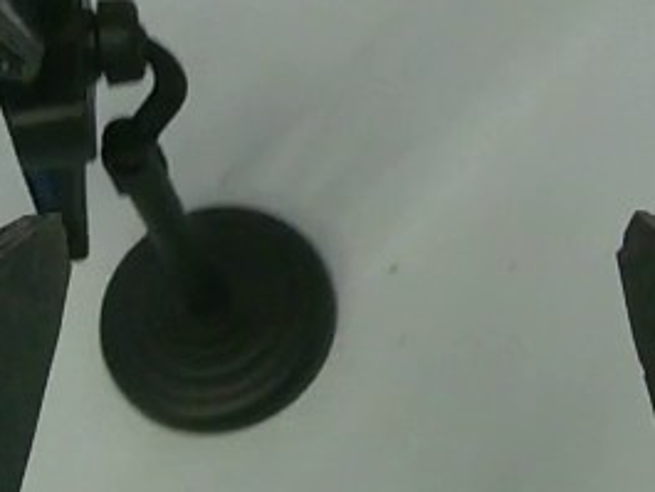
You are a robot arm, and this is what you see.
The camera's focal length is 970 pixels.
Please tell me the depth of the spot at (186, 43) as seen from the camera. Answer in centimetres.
56.5
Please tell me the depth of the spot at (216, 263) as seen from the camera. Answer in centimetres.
46.7
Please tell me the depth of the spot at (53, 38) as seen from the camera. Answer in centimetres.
27.7
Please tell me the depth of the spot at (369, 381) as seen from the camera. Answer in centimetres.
45.5
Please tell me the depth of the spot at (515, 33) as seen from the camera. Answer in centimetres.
53.7
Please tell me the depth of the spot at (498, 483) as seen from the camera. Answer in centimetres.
42.7
